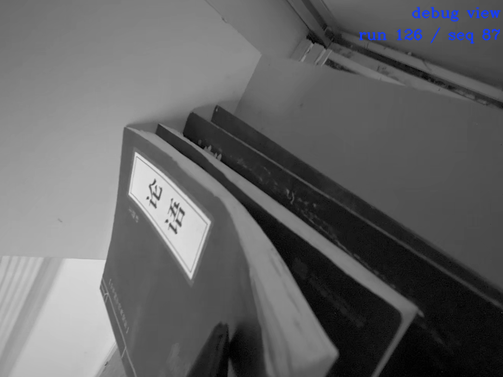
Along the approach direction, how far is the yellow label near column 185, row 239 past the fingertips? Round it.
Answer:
about 4 centimetres
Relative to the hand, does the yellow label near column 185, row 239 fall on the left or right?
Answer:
left
